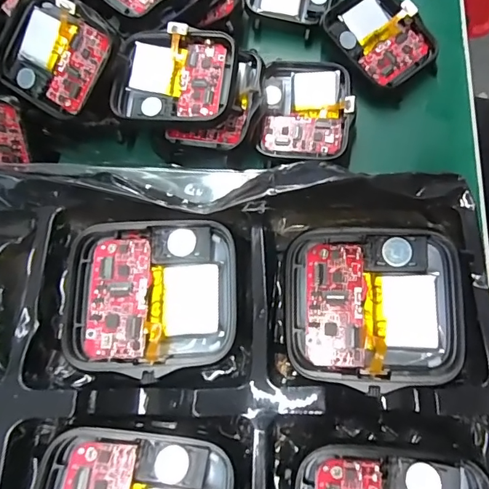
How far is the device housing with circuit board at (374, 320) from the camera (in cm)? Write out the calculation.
Opposite edges: (286, 310), (462, 310)
True size ≈ 4.3 cm
Apparent size = 462 − 286 = 176 px
Focal length ≈ 450 px
Depth = focal length × true size / apparent size = 450 × 4.3 / 176 = 11.0 cm
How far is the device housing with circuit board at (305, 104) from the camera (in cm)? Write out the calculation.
Opposite edges: (259, 111), (355, 111)
True size ≈ 3.7 cm
Apparent size = 355 − 259 = 96 px
Depth = focal length × true size / apparent size = 450 × 3.7 / 96 = 17.3 cm
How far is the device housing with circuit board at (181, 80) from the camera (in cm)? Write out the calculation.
Opposite edges: (113, 73), (236, 73)
True size ≈ 4.3 cm
Apparent size = 236 − 113 = 123 px
Depth = focal length × true size / apparent size = 450 × 4.3 / 123 = 15.7 cm
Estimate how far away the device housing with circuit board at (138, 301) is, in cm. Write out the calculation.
Opposite edges: (62, 301), (236, 301)
True size ≈ 4.5 cm
Apparent size = 236 − 62 = 174 px
Depth = focal length × true size / apparent size = 450 × 4.5 / 174 = 11.6 cm
